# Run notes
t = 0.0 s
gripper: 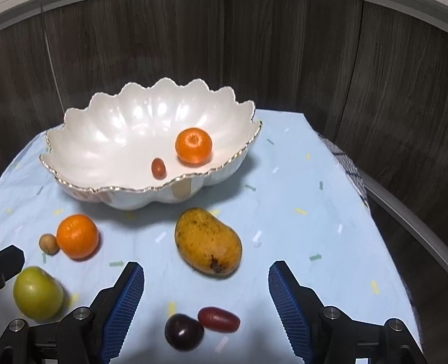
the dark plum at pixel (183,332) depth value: 141 mm
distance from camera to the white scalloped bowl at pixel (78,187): 191 mm
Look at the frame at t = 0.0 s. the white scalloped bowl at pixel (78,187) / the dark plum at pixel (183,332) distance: 155 mm
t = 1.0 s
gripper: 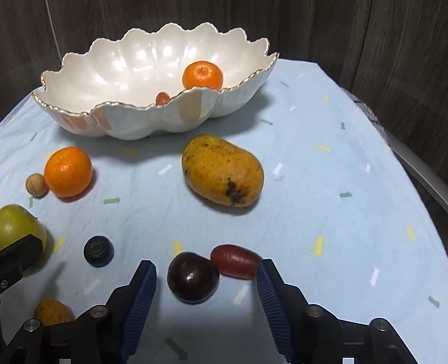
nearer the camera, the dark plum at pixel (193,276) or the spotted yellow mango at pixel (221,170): The dark plum
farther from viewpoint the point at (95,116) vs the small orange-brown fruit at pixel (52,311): The point at (95,116)
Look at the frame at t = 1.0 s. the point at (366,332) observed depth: 62 mm
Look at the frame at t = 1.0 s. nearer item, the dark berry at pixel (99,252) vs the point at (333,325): The point at (333,325)
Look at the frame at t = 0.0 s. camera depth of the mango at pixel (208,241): 188 mm
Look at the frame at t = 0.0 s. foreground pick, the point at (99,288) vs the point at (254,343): The point at (254,343)
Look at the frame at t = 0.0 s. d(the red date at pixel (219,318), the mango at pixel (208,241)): 63 mm
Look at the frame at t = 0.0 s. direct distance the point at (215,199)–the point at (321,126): 305 mm
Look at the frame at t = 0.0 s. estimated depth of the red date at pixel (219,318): 155 mm
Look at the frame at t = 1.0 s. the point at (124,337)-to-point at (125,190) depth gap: 120 mm
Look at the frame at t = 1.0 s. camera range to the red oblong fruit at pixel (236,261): 131 mm
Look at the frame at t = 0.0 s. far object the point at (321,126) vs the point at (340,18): The point at (321,126)
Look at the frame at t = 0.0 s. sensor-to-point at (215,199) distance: 269 mm
